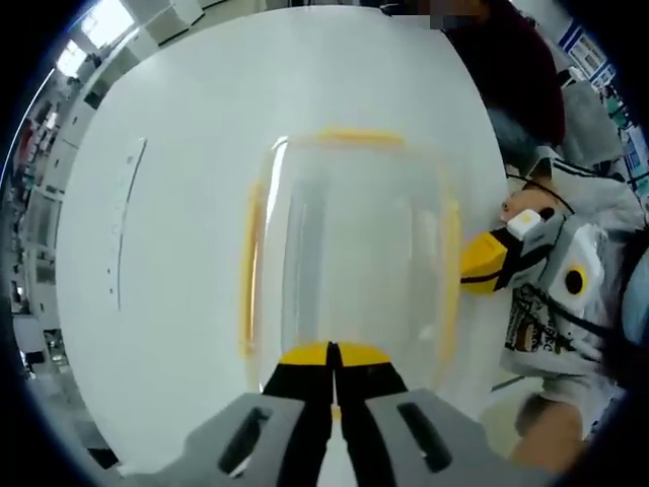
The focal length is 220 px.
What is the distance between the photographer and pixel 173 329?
0.20 m

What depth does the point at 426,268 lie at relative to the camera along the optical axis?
20.1 cm

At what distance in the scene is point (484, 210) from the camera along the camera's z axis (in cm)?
20.5

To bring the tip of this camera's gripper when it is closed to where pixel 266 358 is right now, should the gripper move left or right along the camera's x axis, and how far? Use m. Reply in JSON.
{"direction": "left", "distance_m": 0.064}

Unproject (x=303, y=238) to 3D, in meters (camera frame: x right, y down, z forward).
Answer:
(-0.026, -0.003, 0.209)

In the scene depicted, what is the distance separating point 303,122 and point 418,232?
0.18 metres

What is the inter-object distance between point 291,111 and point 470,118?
25.3 cm

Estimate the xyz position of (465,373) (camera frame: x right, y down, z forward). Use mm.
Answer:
(164, 159, 182)

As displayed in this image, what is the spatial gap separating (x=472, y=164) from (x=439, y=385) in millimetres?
269

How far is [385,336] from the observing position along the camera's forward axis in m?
0.19

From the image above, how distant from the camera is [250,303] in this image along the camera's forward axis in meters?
0.20

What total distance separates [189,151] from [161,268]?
0.16 metres

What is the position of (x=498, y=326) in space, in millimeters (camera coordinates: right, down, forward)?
(208, 104, 187)

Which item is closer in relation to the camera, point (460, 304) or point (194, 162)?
point (460, 304)

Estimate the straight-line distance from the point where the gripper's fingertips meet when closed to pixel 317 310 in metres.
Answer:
0.08

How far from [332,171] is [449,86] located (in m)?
0.26

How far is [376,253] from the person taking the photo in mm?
204

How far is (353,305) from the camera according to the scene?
0.20 m

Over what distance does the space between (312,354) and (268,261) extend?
0.14 m

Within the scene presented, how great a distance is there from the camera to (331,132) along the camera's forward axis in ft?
0.73

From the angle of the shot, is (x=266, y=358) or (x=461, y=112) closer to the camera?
(x=266, y=358)

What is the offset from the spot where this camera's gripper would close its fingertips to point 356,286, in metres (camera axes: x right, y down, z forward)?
(0.028, -0.008, 0.077)

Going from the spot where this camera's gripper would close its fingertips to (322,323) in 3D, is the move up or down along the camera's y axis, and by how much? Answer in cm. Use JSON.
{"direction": "down", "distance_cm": 2.8}

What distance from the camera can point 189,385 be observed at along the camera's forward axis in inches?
7.50

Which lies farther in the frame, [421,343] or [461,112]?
[461,112]
